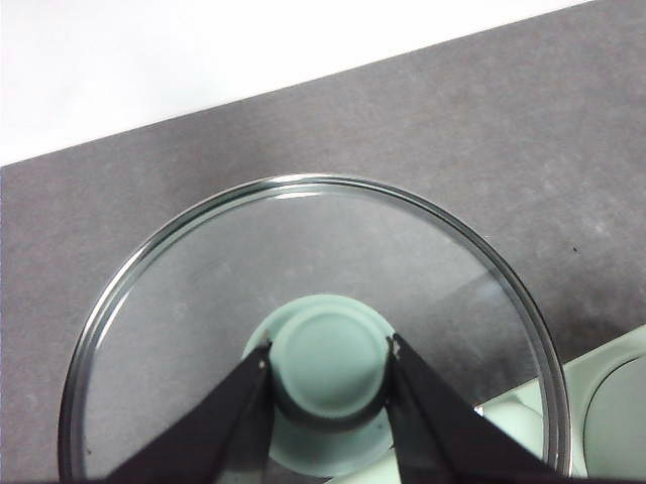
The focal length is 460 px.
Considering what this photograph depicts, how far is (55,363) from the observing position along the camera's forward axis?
0.369 m

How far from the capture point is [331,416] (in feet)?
0.328

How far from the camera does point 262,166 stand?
0.464m

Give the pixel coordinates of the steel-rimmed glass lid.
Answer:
(304, 252)

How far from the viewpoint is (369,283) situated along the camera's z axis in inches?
16.43

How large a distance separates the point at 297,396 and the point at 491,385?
329 mm

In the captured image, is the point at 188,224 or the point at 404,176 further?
the point at 404,176

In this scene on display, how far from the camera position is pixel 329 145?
1.576 feet

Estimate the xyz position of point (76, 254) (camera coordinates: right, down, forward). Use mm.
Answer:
(-226, 11, 410)

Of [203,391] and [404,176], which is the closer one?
[203,391]

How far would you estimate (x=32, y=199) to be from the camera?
1.416 feet

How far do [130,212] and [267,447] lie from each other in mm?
374

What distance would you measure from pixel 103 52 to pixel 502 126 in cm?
39.9

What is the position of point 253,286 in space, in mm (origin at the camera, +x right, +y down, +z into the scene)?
(-67, 39, 402)

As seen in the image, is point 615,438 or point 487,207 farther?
point 487,207

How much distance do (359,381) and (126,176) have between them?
0.413 metres

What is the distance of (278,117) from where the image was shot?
0.492 meters

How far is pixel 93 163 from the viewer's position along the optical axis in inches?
17.82
